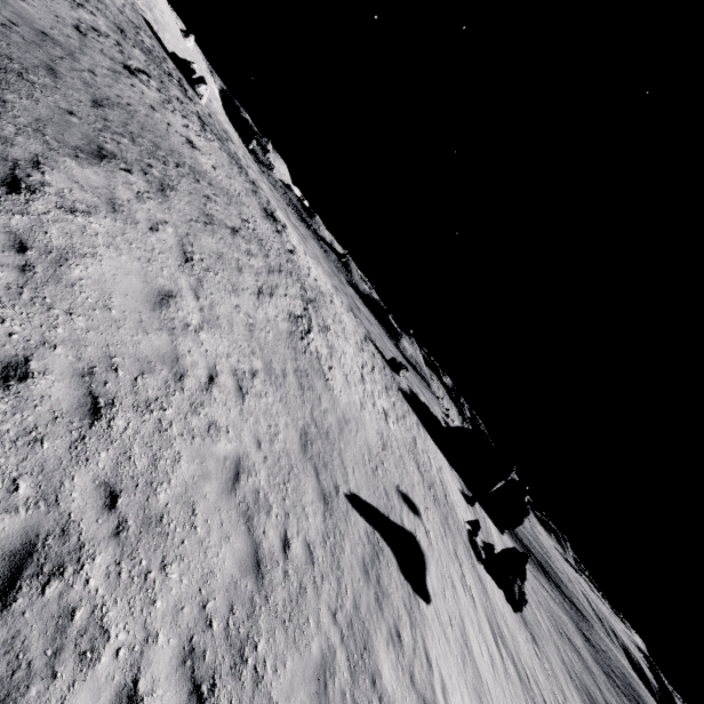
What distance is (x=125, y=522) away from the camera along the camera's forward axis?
4923 millimetres

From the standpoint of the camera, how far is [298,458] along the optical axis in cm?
1052

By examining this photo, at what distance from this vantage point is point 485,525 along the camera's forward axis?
4500 centimetres

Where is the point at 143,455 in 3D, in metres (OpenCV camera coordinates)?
(-3.28, 1.61, 5.71)

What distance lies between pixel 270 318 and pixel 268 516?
25.6 feet

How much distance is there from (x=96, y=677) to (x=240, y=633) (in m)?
2.32

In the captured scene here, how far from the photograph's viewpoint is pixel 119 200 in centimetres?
850

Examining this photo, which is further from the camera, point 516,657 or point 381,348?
point 381,348

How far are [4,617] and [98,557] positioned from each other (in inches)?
39.9

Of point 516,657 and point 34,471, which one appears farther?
point 516,657

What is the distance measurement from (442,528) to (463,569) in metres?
2.66

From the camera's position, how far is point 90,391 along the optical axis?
5.44 m

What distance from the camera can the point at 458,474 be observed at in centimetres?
4468

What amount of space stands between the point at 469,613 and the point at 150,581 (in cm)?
1961

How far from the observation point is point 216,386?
8442mm

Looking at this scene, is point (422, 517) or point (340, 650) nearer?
point (340, 650)

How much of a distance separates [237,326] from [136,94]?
9799 mm

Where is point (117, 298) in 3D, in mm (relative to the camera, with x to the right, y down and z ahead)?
(-4503, -1022, 6932)

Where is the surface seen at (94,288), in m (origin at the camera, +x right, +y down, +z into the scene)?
(-4.67, -1.15, 6.55)

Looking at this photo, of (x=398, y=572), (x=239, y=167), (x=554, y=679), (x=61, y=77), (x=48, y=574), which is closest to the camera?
(x=48, y=574)

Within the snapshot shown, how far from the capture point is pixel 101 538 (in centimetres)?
455

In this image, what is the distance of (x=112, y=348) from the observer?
20.4ft

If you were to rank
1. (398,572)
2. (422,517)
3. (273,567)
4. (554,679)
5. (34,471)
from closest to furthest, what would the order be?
(34,471), (273,567), (398,572), (422,517), (554,679)
